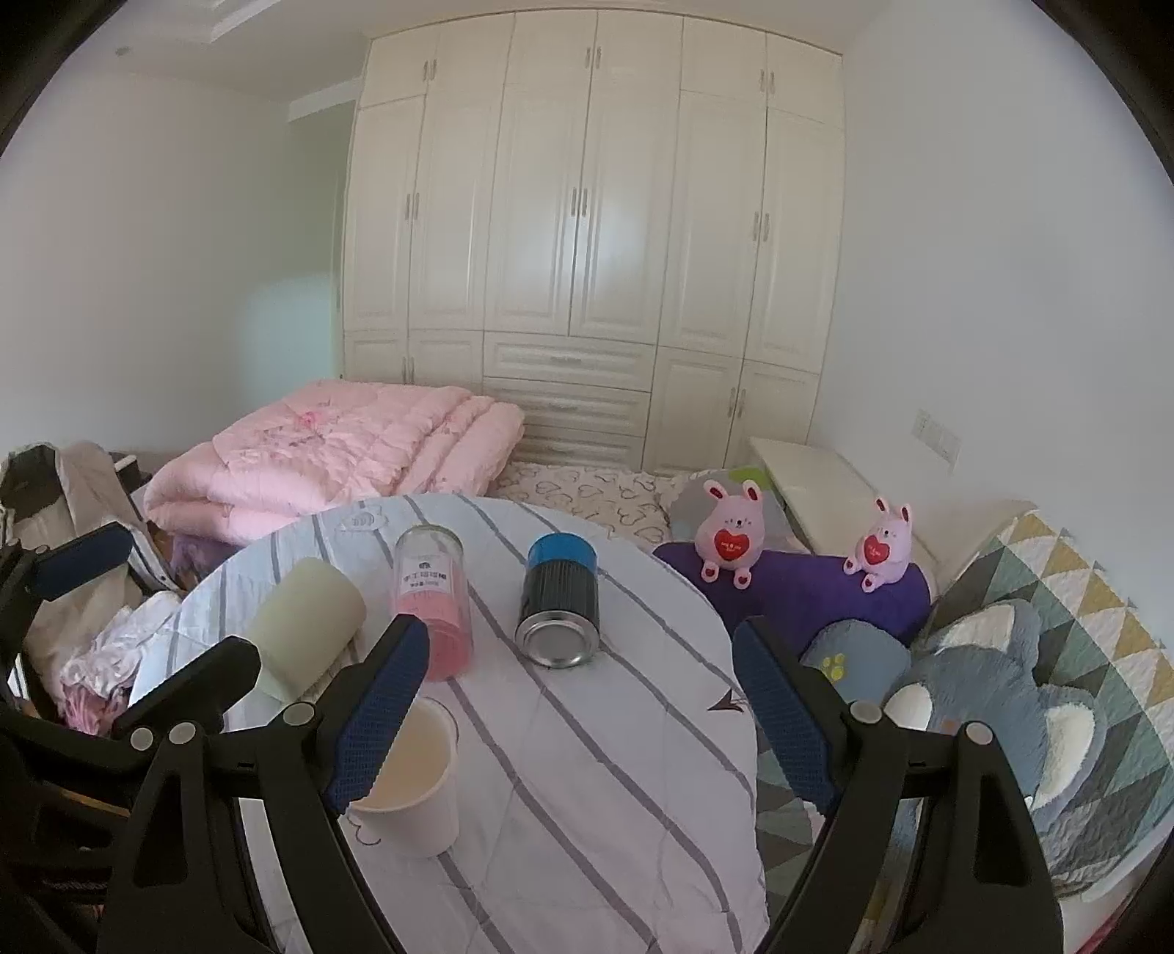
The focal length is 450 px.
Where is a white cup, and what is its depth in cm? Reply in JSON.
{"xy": [409, 809], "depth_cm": 15.2}
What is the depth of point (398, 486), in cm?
102.8
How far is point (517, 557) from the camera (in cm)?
47.7
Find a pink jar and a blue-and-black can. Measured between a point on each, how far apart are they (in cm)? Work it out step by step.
Pink jar: at (430, 588), depth ≈ 32.5 cm
Blue-and-black can: at (556, 634), depth ≈ 32.5 cm
Offset across the image ≈ 10.1 cm
Depth offset = 32.5 − 32.5 = 0.0 cm
Distance = √(offset across the image² + depth offset²) = √(10.1² + 0.0²) = 10.1 cm
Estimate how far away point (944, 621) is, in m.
0.601
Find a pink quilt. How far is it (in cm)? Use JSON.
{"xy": [340, 442], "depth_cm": 111.9}
